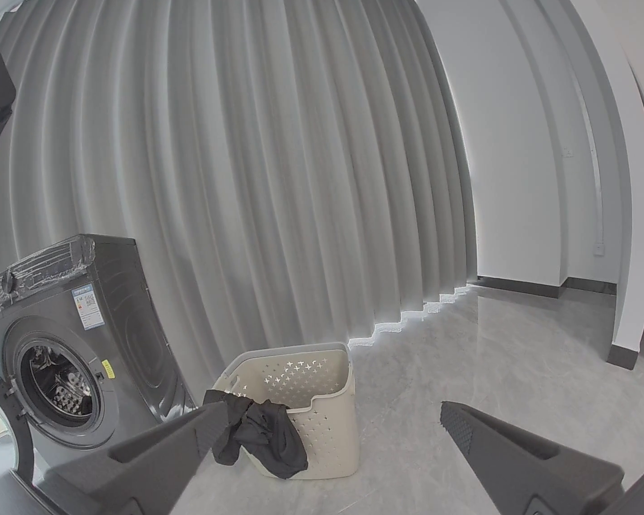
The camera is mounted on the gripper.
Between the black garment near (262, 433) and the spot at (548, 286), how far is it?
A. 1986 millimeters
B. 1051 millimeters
A
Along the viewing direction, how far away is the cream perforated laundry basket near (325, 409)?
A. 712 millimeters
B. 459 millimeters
B
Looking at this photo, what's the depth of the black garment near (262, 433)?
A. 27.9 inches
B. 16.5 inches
B
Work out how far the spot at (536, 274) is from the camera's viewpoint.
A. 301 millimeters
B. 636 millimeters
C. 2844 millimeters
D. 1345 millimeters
D
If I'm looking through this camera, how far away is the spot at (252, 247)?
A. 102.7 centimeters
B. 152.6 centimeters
A
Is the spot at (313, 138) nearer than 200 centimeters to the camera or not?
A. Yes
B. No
A
